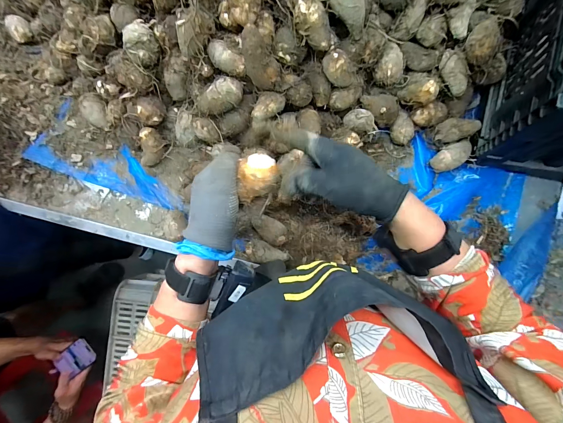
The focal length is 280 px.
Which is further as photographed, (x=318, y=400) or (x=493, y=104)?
(x=493, y=104)

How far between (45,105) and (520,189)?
87.5 centimetres

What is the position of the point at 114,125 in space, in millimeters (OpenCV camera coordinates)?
(-285, -147, 476)

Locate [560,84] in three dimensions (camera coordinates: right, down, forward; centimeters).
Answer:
(28.9, -13.1, 28.9)

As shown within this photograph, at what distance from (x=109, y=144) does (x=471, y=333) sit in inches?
24.82

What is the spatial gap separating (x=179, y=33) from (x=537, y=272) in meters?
0.656

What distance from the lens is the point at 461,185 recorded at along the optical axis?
48.7 centimetres

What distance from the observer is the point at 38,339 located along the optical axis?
0.805 metres

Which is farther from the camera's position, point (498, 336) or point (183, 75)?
point (183, 75)

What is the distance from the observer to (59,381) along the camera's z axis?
79.2cm

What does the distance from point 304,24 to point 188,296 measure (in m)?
0.366

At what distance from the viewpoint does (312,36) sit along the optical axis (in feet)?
1.214

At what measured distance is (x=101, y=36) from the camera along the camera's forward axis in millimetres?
432

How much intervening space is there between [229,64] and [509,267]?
531 mm

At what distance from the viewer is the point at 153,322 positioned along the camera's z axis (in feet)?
1.008

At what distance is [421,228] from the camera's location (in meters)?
0.285

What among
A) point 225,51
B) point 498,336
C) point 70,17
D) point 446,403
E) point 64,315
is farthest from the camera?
point 64,315

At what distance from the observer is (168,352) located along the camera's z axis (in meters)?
0.301

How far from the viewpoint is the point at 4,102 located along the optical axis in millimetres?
520

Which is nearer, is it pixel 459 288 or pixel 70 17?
pixel 459 288

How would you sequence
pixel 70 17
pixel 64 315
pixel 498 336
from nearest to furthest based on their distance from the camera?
1. pixel 498 336
2. pixel 70 17
3. pixel 64 315

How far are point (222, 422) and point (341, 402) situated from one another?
0.081 m

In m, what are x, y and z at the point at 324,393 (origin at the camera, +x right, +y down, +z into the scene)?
(0.031, 0.129, 0.198)
